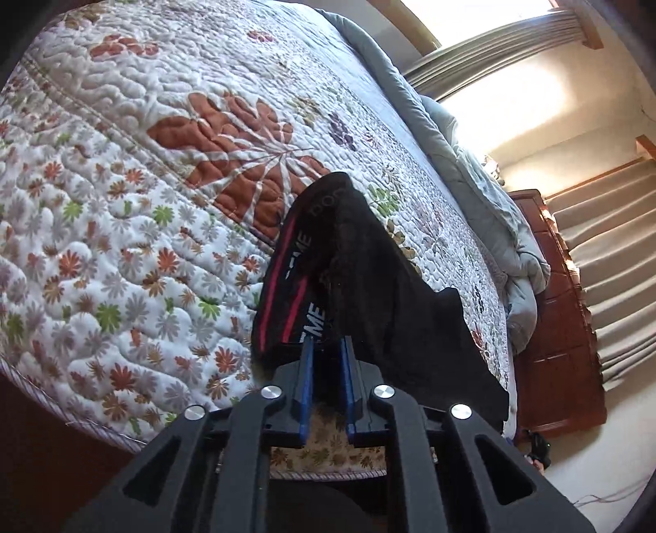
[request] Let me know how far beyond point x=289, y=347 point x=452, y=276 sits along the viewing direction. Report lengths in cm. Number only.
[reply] 37.0
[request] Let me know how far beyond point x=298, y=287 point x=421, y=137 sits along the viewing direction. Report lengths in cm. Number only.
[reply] 76.2
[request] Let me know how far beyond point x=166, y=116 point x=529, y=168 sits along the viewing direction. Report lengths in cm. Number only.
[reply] 156.5
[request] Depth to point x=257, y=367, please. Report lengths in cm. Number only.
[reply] 13.9
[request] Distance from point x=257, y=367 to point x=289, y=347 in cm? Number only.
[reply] 2.4
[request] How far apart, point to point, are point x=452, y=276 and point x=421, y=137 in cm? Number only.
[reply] 77.0
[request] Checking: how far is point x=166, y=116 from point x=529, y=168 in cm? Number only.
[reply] 280.0
